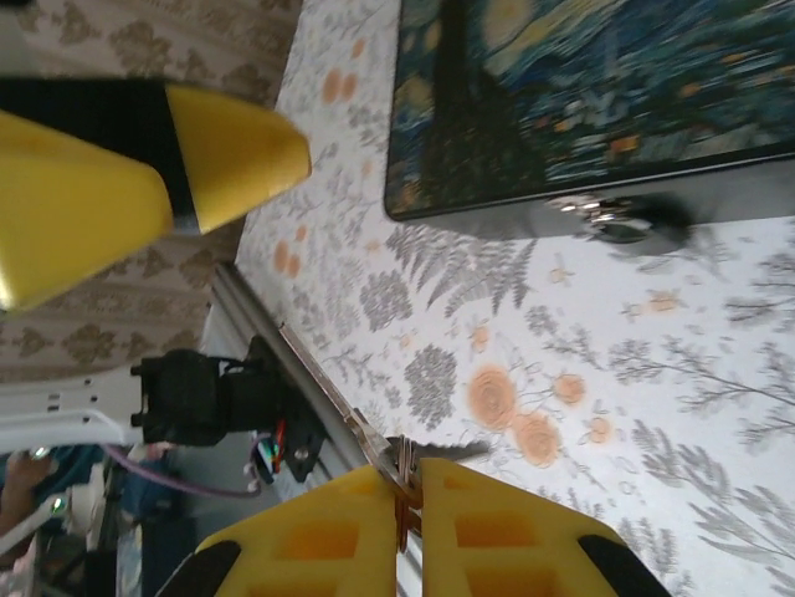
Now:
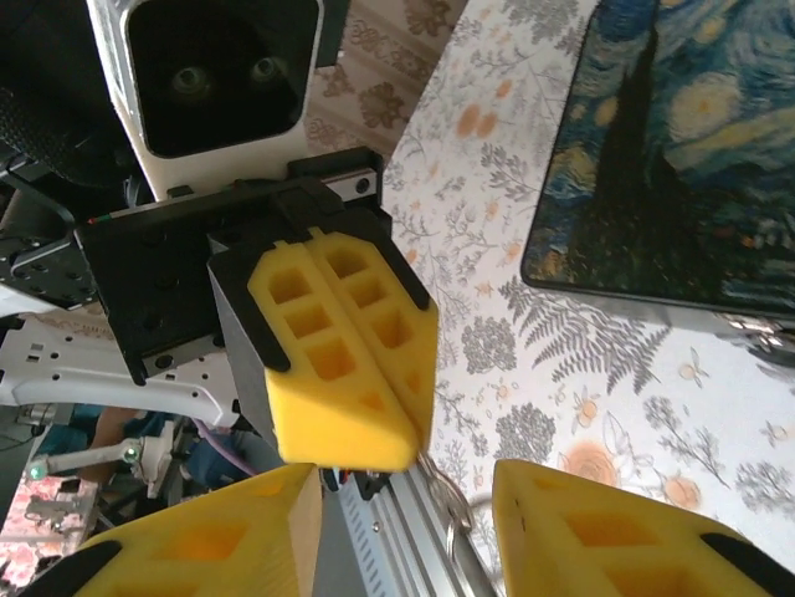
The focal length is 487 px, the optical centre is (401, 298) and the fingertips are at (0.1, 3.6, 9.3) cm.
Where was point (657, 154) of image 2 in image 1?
[478, 66]
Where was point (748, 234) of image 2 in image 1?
[560, 119]
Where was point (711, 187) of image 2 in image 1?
[524, 84]
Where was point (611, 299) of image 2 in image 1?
[465, 212]
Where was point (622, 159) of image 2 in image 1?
[451, 78]
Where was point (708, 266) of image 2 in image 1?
[534, 158]
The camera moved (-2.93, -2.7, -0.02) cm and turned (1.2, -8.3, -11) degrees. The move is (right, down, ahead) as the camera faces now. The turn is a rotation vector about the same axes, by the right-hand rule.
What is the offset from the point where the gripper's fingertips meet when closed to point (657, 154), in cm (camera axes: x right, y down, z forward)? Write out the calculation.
Same point in image 1: (478, 66)
Lens distortion: small
Corrected for the turn = (478, 66) rotated by (-1.2, 8.3, 11) degrees = (595, 96)
Disparity in x = 595 - 657 = -62 px
Pixels from centre = 595 - 401 = 194 px
Depth = (focal length * move right - pixels from centre * move ahead) / disparity = (487 * (-2.93) - 194 * (-0.02)) / (-62) = (-1426.91 - (-3.88)) / (-62) = -1423.03 / (-62) = 23.0 cm
Right of the camera ~ 12.2 cm
Down from the camera ~ -6.9 cm
Offset = (right, down, depth) - fingertips = (12.2, -6.9, 23.0) - (0.1, 3.6, 9.3) = (12.1, -10.5, 13.7) cm
Between the fingers? no
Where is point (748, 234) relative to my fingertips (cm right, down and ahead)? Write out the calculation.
Same point in image 1: (560, 119)
Lens distortion: small
Corrected for the turn = (560, 119) rotated by (-1.2, 8.3, 11) degrees = (674, 162)
Disparity in x = 674 - 748 = -74 px
Pixels from centre = 674 - 401 = 273 px
Depth = (focal length * move right - pixels from centre * move ahead) / disparity = (487 * (-2.93) - 273 * (-0.02)) / (-74) = (-1426.91 - (-5.46)) / (-74) = -1421.45 / (-74) = 19.2 cm
Right of the camera ~ 13.9 cm
Down from the camera ~ -2.5 cm
Offset = (right, down, depth) - fingertips = (13.9, -2.5, 19.2) - (0.1, 3.6, 9.3) = (13.8, -6.1, 9.9) cm
Between the fingers? no
